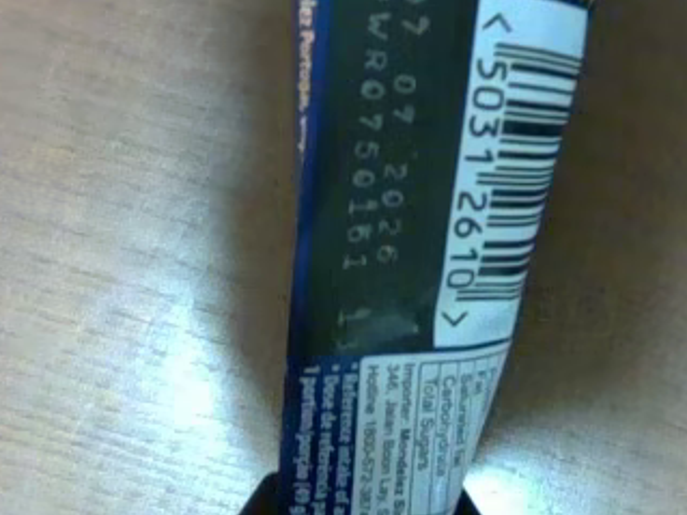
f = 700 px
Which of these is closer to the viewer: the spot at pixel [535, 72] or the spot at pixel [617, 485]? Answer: The spot at pixel [535, 72] is closer to the camera.
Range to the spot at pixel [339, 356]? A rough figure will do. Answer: The spot at pixel [339, 356] sits about 64 millimetres away.
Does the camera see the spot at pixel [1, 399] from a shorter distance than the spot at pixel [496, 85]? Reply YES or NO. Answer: NO
